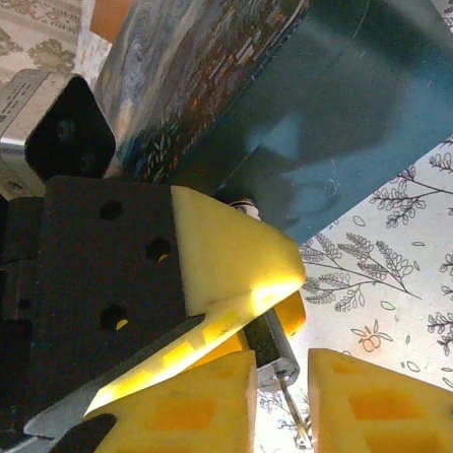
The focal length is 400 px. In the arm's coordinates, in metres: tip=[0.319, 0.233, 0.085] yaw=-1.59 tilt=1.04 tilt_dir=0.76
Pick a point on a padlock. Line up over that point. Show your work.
Padlock: pixel (265, 341)
Going straight down, the gripper lands at: (437, 346)
Error right in the image ~ -0.008 m
Error up in the image ~ 0.006 m
Image right, in the arm's axes = (cos(yaw), sin(yaw)) = (cos(-1.59), sin(-1.59)) = (-0.019, -1.000)
Image up, in the arm's axes = (-sin(yaw), cos(yaw)) = (1.000, -0.019)
Move = error right * image right + error up * image up = -0.008 * (-0.019, -1.000) + 0.006 * (1.000, -0.019) = (0.006, 0.008) m
Goal = tip + move = (0.319, 0.233) + (0.006, 0.008) = (0.325, 0.241) m
Length of the move = sqrt(0.006**2 + 0.008**2) = 0.010 m
Lined up to begin with (within 0.02 m)? 0.010 < 0.02, so yes
